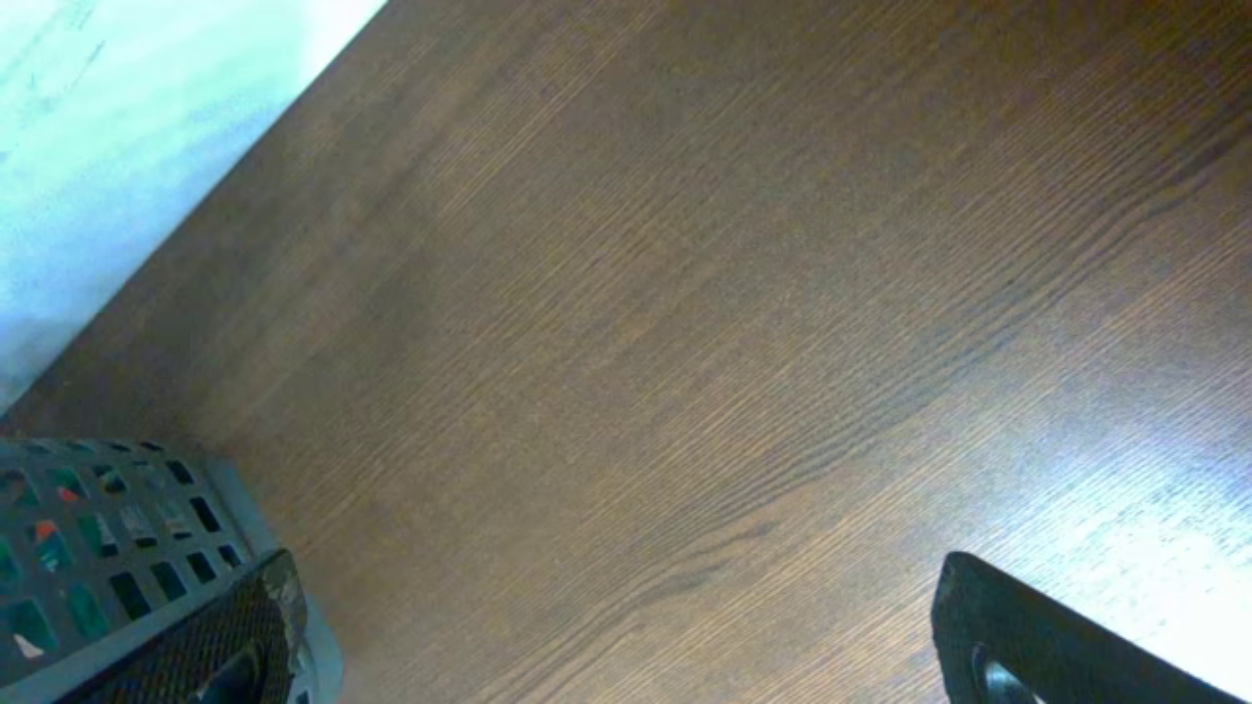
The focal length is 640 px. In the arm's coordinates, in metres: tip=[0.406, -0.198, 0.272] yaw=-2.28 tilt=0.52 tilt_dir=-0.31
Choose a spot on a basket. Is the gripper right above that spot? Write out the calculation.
Basket: at (108, 558)
Where the gripper would land: (727, 435)
Gap right in the image ≈ -0.308 m
Gap up in the image ≈ -0.063 m
Image right, in the arm's axes = (cos(yaw), sin(yaw)) = (cos(-2.28), sin(-2.28)) = (-0.651, -0.759)
Image up, in the arm's axes = (-sin(yaw), cos(yaw)) = (0.759, -0.651)
Move = gap right × image right + gap up × image up = -0.308 × (-0.651, -0.759) + (-0.063) × (0.759, -0.651) = (0.153, 0.275) m
New position = tip + move = (0.406, -0.198) + (0.153, 0.275) = (0.559, 0.077) m
Length of the move = √(0.153² + 0.275²) = 0.315 m
Lined up (within 0.02 m)? 0.315 ≥ 0.02, so no
